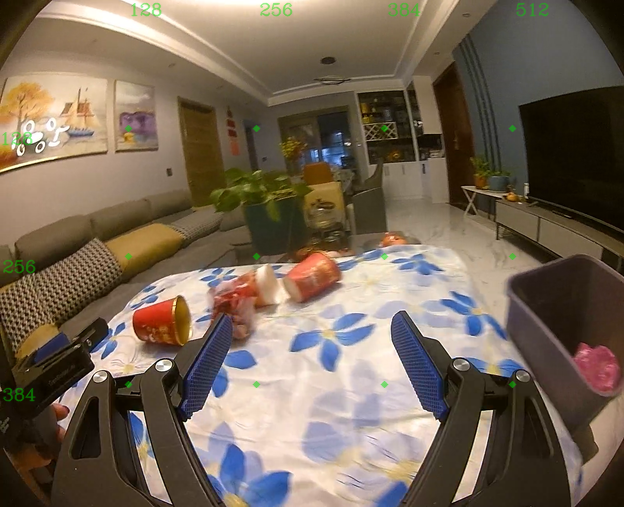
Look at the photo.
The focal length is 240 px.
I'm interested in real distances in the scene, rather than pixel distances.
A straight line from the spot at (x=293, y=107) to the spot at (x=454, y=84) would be 3.25 meters long.
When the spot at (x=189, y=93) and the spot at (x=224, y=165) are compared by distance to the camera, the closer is the spot at (x=189, y=93).
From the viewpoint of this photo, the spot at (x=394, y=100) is 3.96 meters away.
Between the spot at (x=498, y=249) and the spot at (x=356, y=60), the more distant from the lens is the spot at (x=356, y=60).
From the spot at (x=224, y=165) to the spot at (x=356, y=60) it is 2.79 meters.
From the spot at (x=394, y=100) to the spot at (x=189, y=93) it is 3.81 meters.
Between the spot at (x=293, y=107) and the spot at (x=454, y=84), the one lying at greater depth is the spot at (x=293, y=107).
